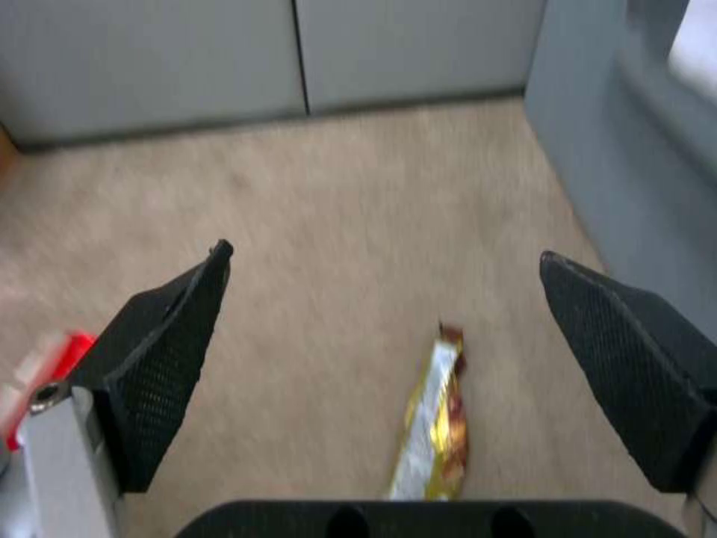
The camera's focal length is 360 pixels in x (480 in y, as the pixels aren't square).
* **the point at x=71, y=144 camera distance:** 68.3 centimeters
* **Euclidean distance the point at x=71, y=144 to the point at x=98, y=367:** 80.8 centimeters
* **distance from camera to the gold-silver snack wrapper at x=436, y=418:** 34.5 centimeters
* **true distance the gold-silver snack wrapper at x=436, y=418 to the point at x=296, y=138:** 45.7 centimeters
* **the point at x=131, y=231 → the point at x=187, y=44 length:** 24.8 centimeters
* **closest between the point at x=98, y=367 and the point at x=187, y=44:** The point at x=98, y=367
